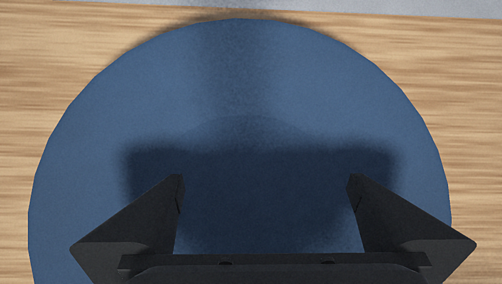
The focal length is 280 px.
Does the direction the gripper faces take it within 4 centimetres of the plate located at 232,144?
Yes

Please estimate how far the plate located at 232,144 lies ahead of the gripper tips along its pointing axis. No need to be exact. Say it as you would aloud.
Three centimetres

Measure how far the spot at 497,50 is from the gripper's fingertips. No need to be exact. Say it as you would aloud.
Sixteen centimetres

From the fingertips, how far forward (along the gripper axis) is the spot at 487,142? No need to be exact. Say it as you would aloud.
Three centimetres

Relative to the hand, does the spot at 487,142 fall on the left or right?
Right

Compute the distance along the gripper's forward axis from the finger tips to the spot at 464,5. No need to be exact. Say it as you would aloud.
Eight centimetres

From the wrist camera, does the spot at 464,5 show up left or right of the gripper?
Right

